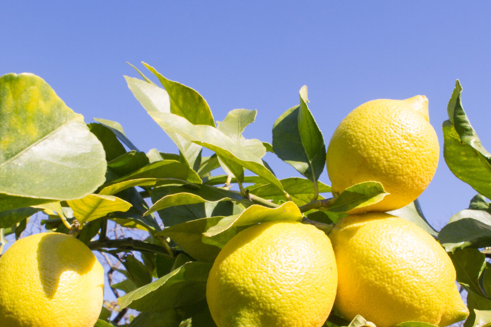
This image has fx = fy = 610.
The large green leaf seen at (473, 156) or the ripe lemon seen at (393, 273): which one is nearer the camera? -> ripe lemon
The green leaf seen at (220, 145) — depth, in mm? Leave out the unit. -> 318
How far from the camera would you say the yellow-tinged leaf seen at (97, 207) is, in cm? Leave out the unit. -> 35.5
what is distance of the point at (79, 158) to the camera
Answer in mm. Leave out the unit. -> 243
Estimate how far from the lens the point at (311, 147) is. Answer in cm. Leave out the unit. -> 38.2
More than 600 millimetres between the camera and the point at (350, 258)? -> No.
